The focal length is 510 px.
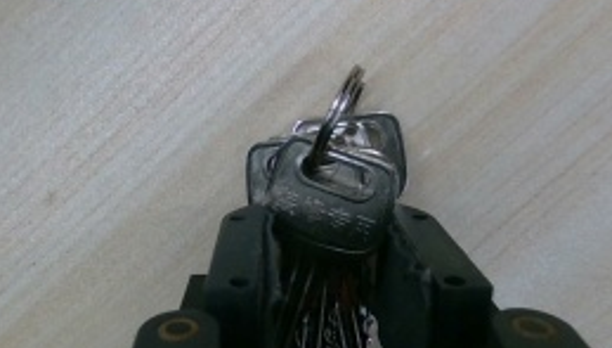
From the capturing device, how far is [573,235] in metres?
0.114

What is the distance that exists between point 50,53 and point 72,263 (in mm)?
45

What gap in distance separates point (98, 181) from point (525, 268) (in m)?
0.096

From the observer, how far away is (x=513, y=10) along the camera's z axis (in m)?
0.111

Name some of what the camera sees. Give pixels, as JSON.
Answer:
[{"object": "split ring", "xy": [346, 105]}]

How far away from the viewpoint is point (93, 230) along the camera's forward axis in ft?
0.361

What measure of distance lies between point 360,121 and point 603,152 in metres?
0.056

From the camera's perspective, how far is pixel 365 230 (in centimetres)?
8.8

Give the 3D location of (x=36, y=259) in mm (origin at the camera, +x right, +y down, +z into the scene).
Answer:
(-60, 19, 110)

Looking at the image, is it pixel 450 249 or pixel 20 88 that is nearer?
pixel 450 249

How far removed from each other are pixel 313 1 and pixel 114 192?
58 mm

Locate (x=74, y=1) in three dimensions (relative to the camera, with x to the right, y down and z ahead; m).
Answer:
(-0.048, -0.036, 0.107)

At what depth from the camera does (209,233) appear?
0.364ft

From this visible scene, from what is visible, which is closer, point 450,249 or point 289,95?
point 450,249

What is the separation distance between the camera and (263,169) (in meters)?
0.095

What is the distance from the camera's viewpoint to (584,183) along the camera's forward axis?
11.3cm

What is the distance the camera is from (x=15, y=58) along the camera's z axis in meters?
0.108
